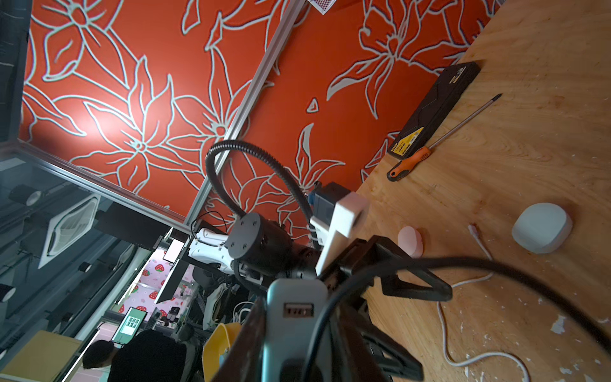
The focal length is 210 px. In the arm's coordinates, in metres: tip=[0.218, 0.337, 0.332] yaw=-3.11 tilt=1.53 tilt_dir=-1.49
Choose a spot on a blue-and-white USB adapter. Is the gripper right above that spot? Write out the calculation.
Blue-and-white USB adapter: pixel (290, 295)
Spot straight below the gripper: (300, 308)
Gap right in the image ≈ 0.006 m (measured parallel to the ground, though from here the point appears left of the landing spot)
Gap up in the image ≈ -0.001 m
Image right, in the arm's axes = (cos(yaw), sin(yaw)) = (cos(-3.11), sin(-3.11)) = (-1.000, -0.032)
Image up, in the arm's axes = (-sin(yaw), cos(yaw)) = (0.032, -1.000)
Move = gap right × image right + gap up × image up = 0.006 × (-1.000, -0.032) + (-0.001) × (0.032, -1.000) = (-0.006, 0.001) m
Target = tip + move = (0.218, 0.337) + (-0.006, 0.001) = (0.212, 0.338) m
Distance to move = √((-0.006)² + 0.001²) = 0.006 m
Lined up (within 0.02 m)? 0.006 < 0.02, so yes
